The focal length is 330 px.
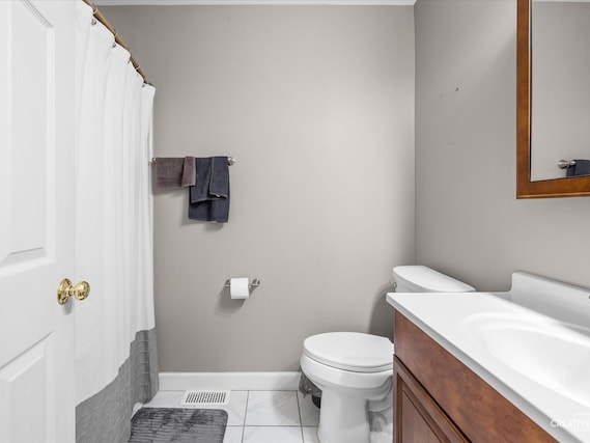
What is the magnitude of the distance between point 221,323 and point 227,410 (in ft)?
1.59

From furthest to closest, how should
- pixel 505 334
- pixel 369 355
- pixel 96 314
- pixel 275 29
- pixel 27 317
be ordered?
pixel 275 29 > pixel 369 355 > pixel 96 314 > pixel 505 334 > pixel 27 317

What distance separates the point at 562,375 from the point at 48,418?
1211mm

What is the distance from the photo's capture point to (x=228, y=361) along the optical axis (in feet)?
6.79

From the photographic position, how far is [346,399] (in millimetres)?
1523

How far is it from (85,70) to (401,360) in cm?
157

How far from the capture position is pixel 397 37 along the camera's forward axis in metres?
2.05

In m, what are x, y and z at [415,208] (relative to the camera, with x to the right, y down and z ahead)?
(0.77, -0.09, 2.07)

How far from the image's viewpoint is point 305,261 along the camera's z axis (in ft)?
6.79

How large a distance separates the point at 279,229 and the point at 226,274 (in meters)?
0.43

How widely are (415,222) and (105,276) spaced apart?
1723 millimetres

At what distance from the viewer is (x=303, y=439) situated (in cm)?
163

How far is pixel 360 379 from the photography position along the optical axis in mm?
1434

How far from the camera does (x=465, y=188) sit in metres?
1.50

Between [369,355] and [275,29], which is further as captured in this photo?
[275,29]

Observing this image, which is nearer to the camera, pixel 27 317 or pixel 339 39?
pixel 27 317

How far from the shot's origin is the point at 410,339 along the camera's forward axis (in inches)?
38.1

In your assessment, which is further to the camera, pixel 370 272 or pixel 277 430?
pixel 370 272

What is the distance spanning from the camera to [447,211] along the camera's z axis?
5.46ft

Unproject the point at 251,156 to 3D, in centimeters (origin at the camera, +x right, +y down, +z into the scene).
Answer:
(-27, -41, 205)

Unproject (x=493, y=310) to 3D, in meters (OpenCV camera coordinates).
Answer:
(0.58, 0.26, 0.95)

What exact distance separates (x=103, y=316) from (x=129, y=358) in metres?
0.39

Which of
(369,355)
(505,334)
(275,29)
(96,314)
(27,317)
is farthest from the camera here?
(275,29)
